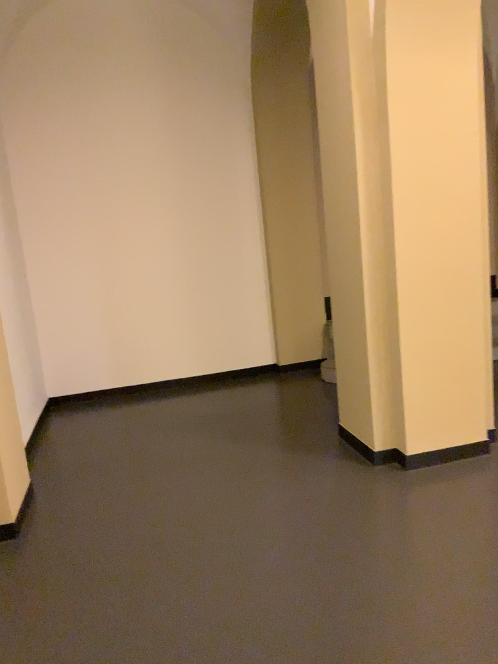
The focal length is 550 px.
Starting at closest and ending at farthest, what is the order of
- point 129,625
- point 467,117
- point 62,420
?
point 129,625, point 467,117, point 62,420

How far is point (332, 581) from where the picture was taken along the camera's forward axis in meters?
2.26

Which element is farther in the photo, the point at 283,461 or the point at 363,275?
the point at 283,461

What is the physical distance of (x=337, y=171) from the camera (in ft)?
10.7

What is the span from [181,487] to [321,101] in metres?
2.38

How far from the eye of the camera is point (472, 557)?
2318 mm

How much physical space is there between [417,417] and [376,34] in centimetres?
207

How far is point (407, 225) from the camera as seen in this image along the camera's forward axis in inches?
118

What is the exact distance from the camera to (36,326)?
4.90m

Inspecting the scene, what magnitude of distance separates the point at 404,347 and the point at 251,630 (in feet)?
5.48

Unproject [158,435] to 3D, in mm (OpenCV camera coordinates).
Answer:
(-678, 840, 4176)

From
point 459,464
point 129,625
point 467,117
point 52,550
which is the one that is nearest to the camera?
point 129,625

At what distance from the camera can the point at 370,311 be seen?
10.4ft

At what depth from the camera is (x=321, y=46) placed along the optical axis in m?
3.03

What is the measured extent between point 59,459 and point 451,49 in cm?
352

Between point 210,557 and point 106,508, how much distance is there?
0.85 meters

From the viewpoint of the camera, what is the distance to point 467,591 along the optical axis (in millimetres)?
2117

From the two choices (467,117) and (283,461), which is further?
(283,461)

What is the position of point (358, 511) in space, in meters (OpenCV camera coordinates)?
(0.56, 0.95, 2.80)

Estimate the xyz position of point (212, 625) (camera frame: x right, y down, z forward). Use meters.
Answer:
(-0.13, 1.13, 2.08)

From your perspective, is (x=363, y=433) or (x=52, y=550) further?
(x=363, y=433)

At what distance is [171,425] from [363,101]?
8.98ft

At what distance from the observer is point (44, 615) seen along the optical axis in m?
2.22
